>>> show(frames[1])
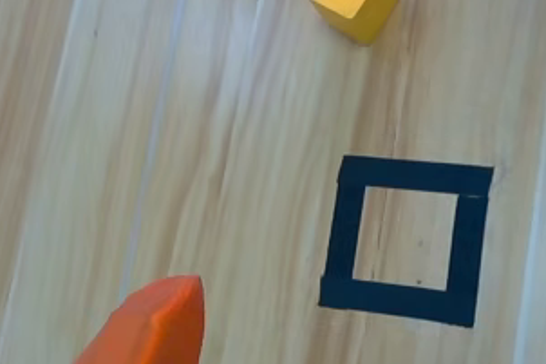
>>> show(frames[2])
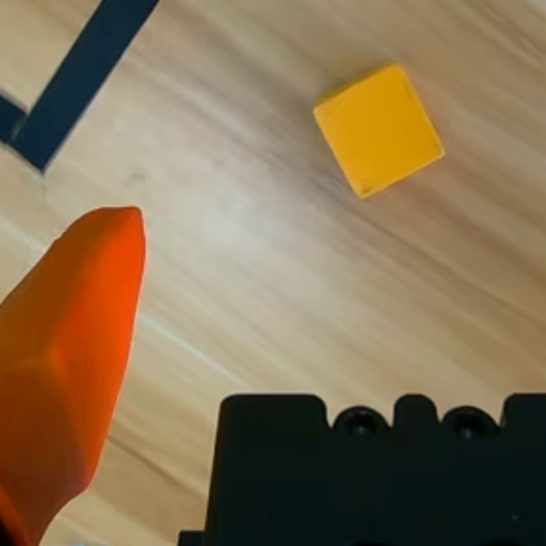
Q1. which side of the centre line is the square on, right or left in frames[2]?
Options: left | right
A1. left

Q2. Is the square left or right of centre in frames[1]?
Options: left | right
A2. right

